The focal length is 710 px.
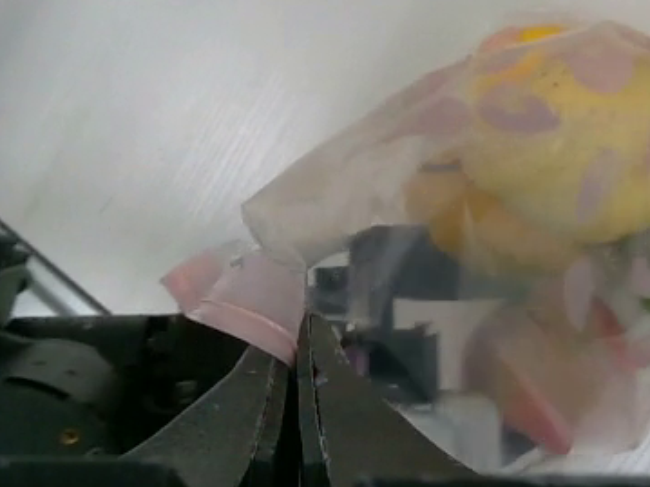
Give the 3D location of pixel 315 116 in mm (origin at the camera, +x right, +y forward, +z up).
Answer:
(-5, 417, 75)

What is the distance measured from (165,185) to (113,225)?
45 mm

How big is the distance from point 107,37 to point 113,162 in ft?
0.280

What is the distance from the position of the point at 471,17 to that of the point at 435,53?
0.028 metres

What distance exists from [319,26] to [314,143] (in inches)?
2.80

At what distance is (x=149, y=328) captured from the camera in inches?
9.34

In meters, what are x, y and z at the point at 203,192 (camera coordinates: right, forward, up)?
(-0.075, 0.436, 0.031)

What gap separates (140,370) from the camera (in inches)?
8.62

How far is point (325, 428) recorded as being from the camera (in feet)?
0.287

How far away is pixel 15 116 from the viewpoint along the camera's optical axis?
486 mm

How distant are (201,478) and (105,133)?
0.425 meters

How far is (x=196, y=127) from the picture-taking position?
1.447 feet

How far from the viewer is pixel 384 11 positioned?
16.07 inches

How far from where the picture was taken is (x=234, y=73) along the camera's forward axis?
43.6 cm

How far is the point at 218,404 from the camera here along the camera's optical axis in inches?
3.72

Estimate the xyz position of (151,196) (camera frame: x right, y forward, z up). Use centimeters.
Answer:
(-11.0, 44.8, 3.0)

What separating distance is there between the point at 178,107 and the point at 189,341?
0.249 metres

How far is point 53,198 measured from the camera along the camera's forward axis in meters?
0.471
